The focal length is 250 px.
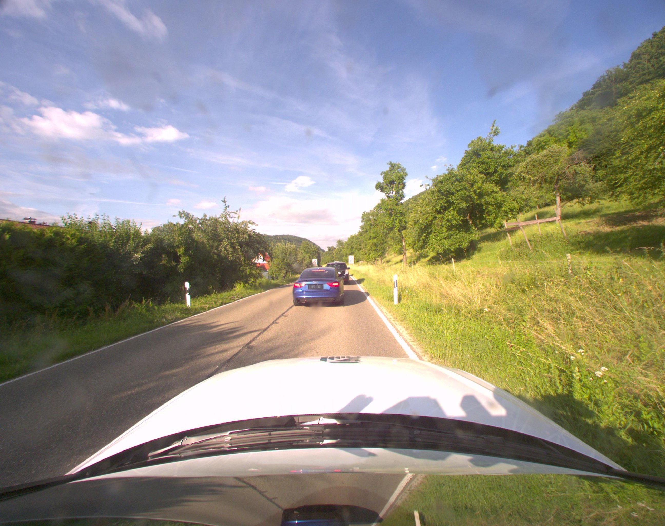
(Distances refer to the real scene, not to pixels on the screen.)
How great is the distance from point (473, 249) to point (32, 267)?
75.5 ft

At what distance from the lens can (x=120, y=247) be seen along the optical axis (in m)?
10.1

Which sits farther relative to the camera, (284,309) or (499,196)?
(499,196)

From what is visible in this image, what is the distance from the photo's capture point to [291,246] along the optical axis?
4127 cm

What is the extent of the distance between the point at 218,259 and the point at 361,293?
1147 centimetres

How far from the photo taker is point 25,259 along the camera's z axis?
748cm

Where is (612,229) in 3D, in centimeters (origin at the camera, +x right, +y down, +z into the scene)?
(1265, -145, 1144)

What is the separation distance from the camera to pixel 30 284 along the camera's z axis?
7.79 metres

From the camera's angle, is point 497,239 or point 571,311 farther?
point 497,239

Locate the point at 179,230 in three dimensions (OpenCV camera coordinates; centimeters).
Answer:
(-842, -162, 1329)

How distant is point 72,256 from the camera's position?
8519 mm

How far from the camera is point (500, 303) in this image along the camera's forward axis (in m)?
5.63

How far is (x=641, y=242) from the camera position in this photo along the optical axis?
9060mm

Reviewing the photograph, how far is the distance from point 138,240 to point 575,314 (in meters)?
14.7

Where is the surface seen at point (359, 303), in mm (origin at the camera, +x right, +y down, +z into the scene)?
(834, 1545, 9310)

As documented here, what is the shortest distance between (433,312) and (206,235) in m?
17.1

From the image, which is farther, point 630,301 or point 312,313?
point 312,313

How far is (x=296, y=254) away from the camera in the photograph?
4189 centimetres

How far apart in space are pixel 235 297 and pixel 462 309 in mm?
9891

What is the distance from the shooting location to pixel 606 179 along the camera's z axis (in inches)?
275

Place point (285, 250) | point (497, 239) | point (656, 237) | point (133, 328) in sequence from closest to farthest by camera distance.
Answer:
point (133, 328) → point (656, 237) → point (497, 239) → point (285, 250)

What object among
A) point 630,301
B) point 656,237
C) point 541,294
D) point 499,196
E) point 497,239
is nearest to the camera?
point 630,301

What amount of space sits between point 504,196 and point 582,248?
7.29 metres
